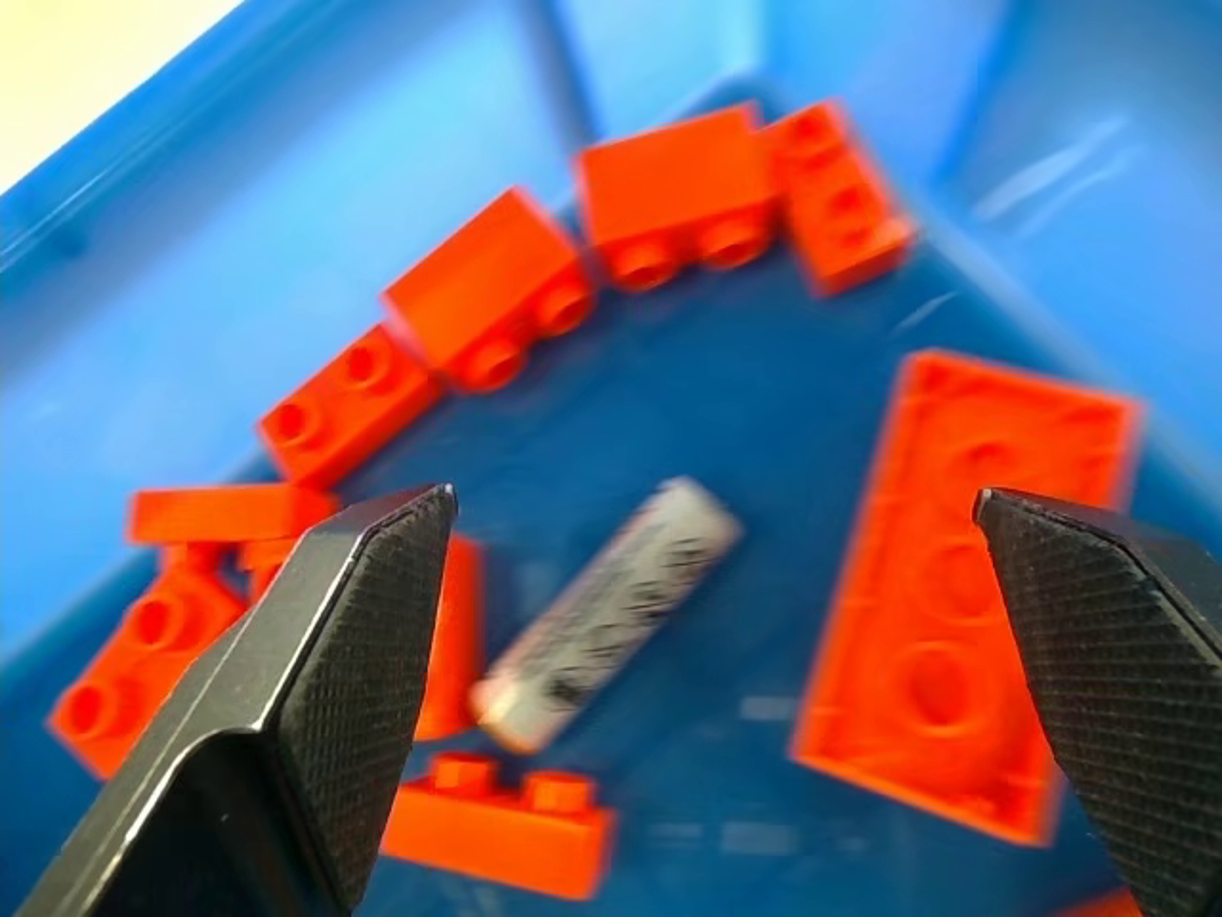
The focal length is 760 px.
### What would you say the width of the battery at <680, 530> is? Report lengths in cm. Leave out the unit.
1.5

### What's the z-distance of the battery at <680, 530> from the camera? Report lengths in cm. Leave out the unit.
12.6

### Determine the length of the battery at <680, 530>. Report lengths in cm. Leave out the unit.
5.5

